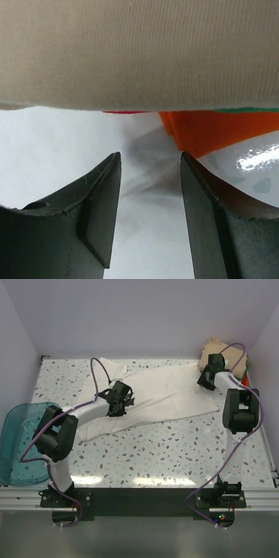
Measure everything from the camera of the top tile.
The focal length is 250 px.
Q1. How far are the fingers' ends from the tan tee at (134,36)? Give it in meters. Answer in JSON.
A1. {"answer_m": 0.103}

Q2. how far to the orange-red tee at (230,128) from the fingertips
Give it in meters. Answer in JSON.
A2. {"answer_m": 0.050}

